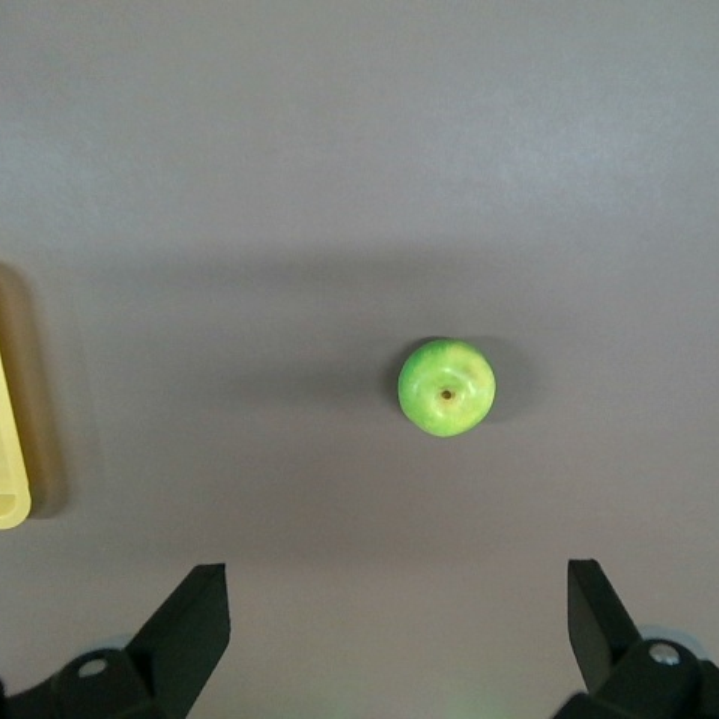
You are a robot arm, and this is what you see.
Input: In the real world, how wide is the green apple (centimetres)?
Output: 7.9
